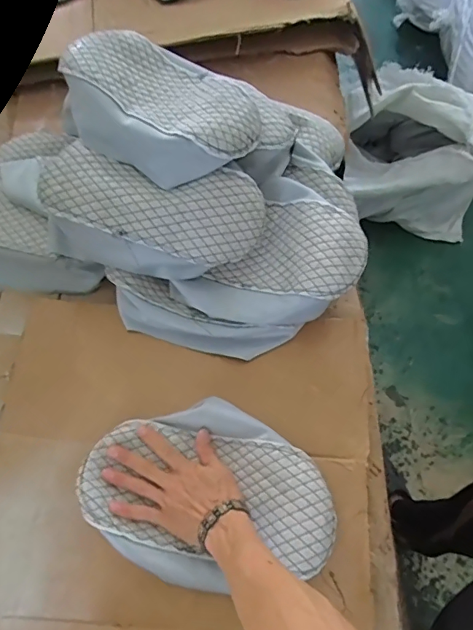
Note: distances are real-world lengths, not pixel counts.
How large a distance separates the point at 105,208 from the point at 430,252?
1.270 metres

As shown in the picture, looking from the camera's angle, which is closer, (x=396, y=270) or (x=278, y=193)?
(x=278, y=193)

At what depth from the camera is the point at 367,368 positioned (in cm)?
68.1

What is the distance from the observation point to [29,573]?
574mm

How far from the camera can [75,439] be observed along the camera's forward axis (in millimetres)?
642

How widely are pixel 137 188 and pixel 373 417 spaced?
0.457m

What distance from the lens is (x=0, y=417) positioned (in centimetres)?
65.5

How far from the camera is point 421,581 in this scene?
1199 millimetres

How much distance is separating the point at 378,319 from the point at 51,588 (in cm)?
117.8

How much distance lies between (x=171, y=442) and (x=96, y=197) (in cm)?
34.9

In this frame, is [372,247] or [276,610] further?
[372,247]

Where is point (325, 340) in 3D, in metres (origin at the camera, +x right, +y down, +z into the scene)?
(0.130, 0.037, 0.687)

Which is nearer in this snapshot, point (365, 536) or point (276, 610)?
point (276, 610)

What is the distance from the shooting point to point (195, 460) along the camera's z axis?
2.028ft

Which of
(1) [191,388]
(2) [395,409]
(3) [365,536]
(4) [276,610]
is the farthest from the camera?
(2) [395,409]

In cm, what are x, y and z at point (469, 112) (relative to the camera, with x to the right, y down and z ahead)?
(69.7, -60.7, 140.1)

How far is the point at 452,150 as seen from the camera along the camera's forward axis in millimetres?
1401

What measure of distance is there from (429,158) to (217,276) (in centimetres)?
102.5

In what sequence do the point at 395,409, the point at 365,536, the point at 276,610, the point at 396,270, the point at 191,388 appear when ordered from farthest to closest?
the point at 396,270 > the point at 395,409 > the point at 191,388 > the point at 365,536 > the point at 276,610

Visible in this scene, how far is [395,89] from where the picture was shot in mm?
1455

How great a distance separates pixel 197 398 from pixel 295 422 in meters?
0.138

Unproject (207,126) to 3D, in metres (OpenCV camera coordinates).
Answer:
(-0.039, -0.252, 0.629)

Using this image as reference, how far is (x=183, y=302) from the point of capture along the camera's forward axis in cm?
70.5
